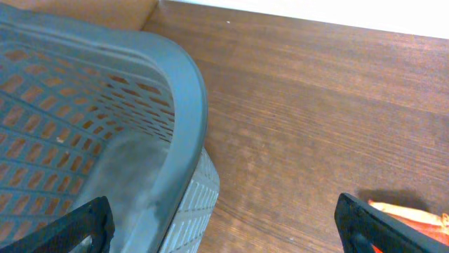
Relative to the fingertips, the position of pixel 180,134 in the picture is higher.
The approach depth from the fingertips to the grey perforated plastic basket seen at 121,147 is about 29.8 cm.
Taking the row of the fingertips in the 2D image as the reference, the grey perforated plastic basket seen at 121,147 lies above it.
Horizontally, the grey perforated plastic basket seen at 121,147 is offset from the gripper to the left.
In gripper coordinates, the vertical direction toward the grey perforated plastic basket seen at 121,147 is down.
